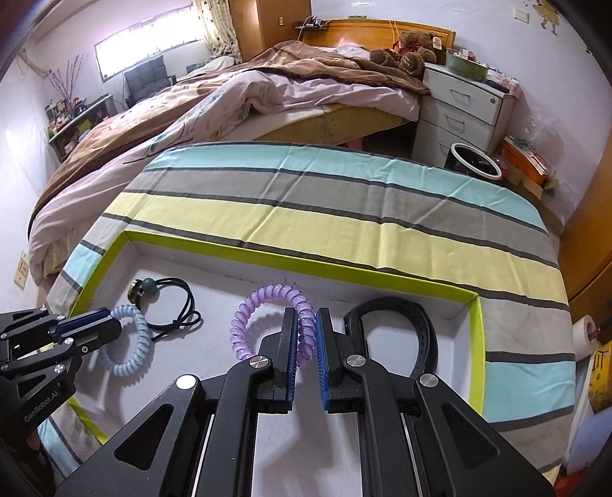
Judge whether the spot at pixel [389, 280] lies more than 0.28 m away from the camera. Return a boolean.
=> False
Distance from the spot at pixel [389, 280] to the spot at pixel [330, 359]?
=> Roughly 0.068 m
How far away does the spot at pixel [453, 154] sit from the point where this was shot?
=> Roughly 0.717 m
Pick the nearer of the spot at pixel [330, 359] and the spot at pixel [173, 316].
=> The spot at pixel [330, 359]
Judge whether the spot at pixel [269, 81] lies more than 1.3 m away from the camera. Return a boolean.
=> False
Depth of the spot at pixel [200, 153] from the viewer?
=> Roughly 0.294 m
